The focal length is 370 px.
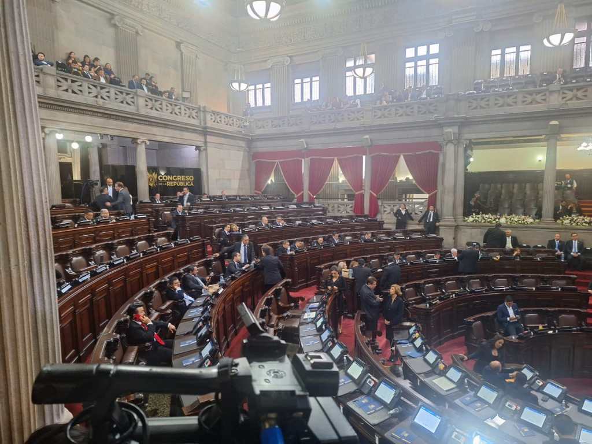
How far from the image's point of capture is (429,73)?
1808 centimetres

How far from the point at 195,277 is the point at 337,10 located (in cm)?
1697

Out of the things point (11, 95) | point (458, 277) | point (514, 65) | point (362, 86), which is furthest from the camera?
point (362, 86)

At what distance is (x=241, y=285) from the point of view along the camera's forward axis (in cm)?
783

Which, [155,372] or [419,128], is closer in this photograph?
[155,372]

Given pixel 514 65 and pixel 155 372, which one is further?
pixel 514 65

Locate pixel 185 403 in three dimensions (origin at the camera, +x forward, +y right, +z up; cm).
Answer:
(319, -94, -155)

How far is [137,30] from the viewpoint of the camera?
16172 mm

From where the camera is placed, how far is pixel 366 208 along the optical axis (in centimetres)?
1702

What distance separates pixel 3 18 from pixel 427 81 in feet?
61.8

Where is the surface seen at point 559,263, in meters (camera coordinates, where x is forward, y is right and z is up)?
(10.46, 7.40, -1.18)

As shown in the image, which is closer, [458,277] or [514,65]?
[458,277]

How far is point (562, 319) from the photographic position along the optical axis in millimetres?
7609

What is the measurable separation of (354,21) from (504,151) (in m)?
9.75

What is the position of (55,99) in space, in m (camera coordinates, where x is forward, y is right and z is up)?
(11.04, -7.15, 3.63)

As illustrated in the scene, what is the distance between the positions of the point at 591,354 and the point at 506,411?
4061 mm

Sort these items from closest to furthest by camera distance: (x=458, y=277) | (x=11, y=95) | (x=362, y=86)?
1. (x=11, y=95)
2. (x=458, y=277)
3. (x=362, y=86)

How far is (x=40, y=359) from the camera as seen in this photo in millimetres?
2158

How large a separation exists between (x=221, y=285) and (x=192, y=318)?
1766 mm

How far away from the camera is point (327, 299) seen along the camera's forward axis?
728cm

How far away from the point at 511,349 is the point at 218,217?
29.3ft

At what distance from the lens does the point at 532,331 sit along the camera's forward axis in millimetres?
7234

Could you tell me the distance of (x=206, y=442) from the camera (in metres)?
1.17
